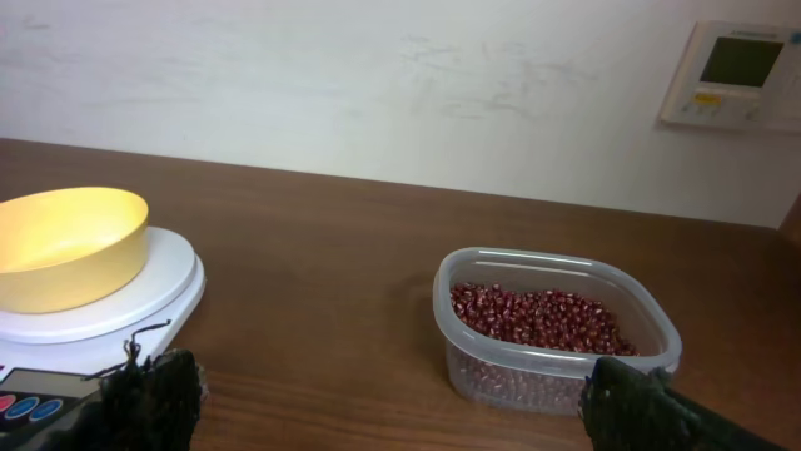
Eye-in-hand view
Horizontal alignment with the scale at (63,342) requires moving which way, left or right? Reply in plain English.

Confirmed: left.

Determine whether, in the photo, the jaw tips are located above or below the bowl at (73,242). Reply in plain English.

The jaw tips appear below the bowl at (73,242) in the photo.

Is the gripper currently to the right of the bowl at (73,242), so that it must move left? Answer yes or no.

yes

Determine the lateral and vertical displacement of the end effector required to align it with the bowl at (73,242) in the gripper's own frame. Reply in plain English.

It's 27.7cm left and 8.5cm down in the gripper's frame.

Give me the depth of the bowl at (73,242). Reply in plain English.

Roughly 34.3cm from the viewpoint.

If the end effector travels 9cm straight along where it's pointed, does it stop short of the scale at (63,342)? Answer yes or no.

yes

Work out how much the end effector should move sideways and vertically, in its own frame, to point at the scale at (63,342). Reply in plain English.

You'd move 22.7cm left and 11.4cm down.

